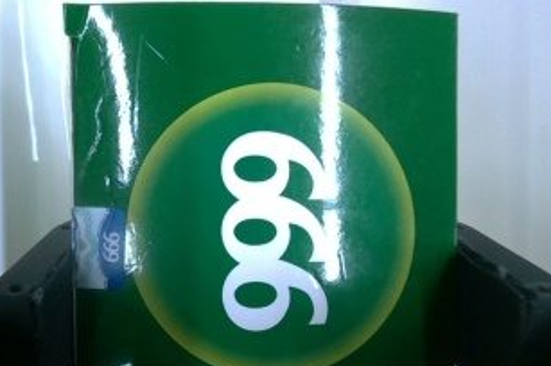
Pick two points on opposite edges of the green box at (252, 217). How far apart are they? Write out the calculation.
Actual size: about 7.6 cm
Edges: (74, 217), (454, 217)
Size in the image = 454 - 74 = 380 px
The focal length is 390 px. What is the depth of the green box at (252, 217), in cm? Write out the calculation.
Depth = focal length * actual size / size in the image = 390 * 7.6 / 380 = 7.8 cm
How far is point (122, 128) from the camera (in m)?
0.07
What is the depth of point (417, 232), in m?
0.08
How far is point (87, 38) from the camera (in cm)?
7.4
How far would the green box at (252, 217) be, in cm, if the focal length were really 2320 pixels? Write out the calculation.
Depth = focal length * actual size / size in the image = 2320 * 7.6 / 380 = 46.4 cm
